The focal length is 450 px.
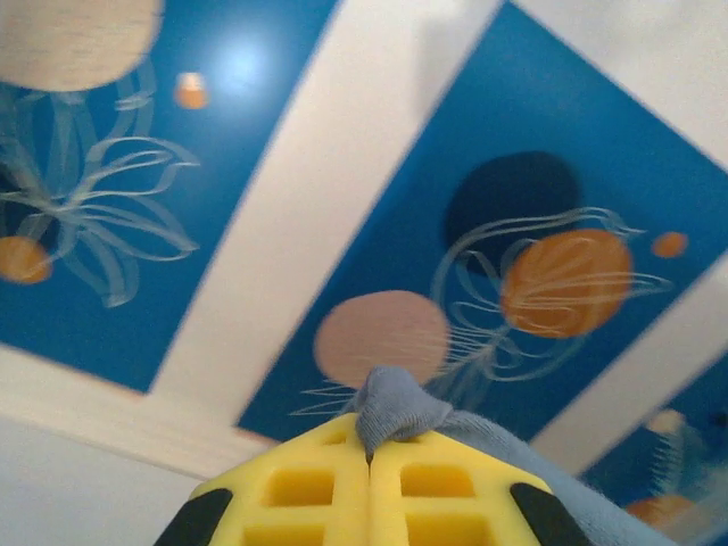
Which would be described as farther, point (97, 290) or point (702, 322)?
point (702, 322)

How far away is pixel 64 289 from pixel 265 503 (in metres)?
0.566

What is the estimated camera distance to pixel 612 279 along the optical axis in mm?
549

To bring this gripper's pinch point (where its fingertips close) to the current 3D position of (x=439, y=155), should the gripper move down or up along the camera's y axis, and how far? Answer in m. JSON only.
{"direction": "up", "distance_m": 0.156}

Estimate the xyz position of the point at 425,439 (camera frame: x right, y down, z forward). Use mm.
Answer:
(11, 29, 78)

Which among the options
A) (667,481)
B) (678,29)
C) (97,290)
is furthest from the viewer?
(667,481)

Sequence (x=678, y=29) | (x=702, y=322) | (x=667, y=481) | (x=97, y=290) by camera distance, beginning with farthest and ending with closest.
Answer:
(x=667, y=481), (x=702, y=322), (x=97, y=290), (x=678, y=29)

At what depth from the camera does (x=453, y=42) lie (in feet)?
1.355

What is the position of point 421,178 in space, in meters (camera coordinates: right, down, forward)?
(0.060, -0.100, 0.475)

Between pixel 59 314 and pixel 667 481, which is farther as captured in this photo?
pixel 667 481

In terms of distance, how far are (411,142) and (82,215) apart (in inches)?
14.10

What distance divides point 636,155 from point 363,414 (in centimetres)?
51.0

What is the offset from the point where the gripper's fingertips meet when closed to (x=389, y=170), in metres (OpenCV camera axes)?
(0.025, -0.142, 0.375)

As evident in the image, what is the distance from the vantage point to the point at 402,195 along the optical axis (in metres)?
0.483

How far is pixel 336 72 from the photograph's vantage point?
0.421 metres

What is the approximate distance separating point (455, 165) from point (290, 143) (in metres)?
0.172

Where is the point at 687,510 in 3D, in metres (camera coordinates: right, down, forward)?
(0.580, 0.427, 0.796)

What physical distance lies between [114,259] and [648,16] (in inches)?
23.50

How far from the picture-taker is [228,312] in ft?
1.784

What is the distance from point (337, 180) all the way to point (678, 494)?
2.667ft

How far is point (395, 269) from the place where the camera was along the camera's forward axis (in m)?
0.527

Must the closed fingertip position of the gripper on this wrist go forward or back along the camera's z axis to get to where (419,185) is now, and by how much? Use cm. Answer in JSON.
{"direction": "forward", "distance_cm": 38.5}

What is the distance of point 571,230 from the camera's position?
513 millimetres

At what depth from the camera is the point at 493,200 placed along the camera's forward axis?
0.491 meters

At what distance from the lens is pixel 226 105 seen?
0.430 m

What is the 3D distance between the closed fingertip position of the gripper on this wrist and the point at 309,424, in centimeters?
58.6

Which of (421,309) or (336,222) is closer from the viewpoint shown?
(336,222)
